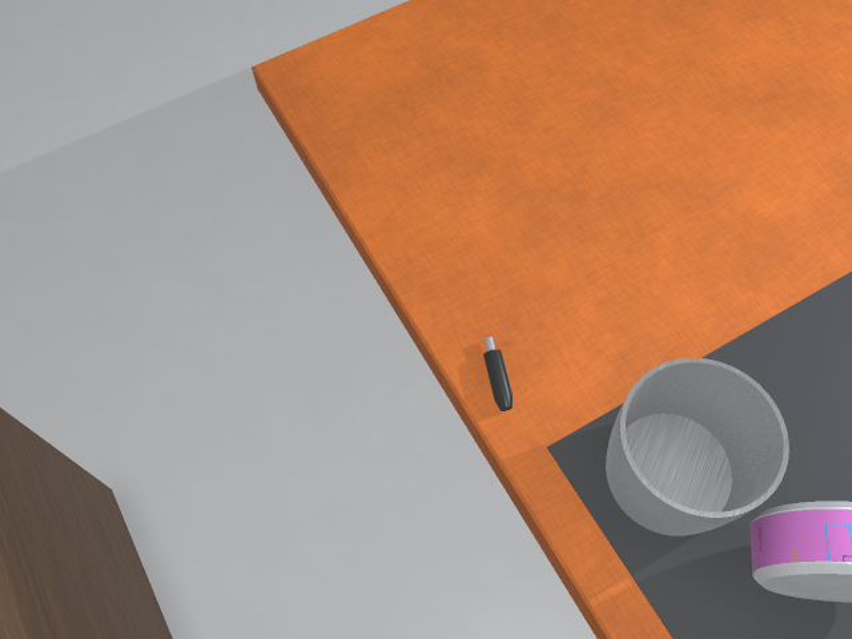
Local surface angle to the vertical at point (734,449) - 7°
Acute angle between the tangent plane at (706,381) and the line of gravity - 2°
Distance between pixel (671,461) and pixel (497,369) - 0.117 m
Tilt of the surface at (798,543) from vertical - 41°
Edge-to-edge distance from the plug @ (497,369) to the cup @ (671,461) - 0.061 m
